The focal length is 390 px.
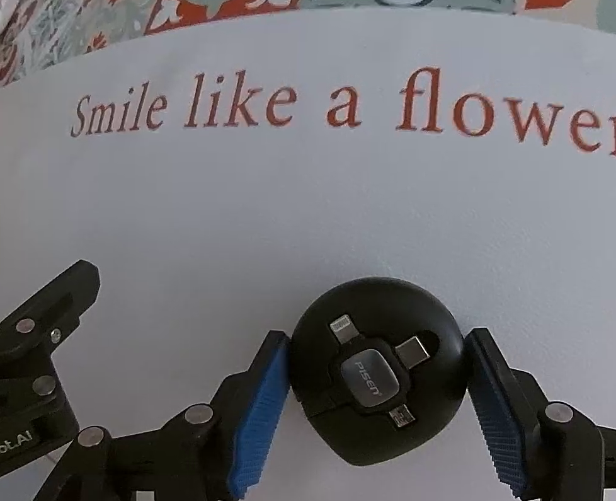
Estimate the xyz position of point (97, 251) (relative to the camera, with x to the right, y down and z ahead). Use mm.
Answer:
(-109, 1, 179)

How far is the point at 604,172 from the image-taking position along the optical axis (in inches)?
4.15

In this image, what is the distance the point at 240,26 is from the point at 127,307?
0.140 m

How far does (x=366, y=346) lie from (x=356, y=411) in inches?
0.80

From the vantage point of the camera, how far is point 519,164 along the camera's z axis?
11.7 cm

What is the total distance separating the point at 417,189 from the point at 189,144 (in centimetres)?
9.9

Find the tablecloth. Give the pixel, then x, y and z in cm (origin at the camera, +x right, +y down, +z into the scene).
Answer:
[433, 215], at (4.2, -1.2, 12.7)

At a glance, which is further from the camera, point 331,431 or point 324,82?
point 324,82

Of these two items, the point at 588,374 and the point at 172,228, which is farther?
the point at 172,228

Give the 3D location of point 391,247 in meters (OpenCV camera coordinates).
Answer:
(0.029, -0.001, 0.131)

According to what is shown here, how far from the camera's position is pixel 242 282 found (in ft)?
0.492

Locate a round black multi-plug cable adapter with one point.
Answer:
(376, 372)

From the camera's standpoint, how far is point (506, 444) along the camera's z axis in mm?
73

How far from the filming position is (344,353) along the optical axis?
0.107 metres

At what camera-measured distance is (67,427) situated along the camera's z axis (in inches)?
3.42

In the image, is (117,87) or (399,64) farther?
(117,87)

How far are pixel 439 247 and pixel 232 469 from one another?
0.310 ft

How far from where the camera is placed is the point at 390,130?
0.433 feet

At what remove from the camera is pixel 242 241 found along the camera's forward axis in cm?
15.0
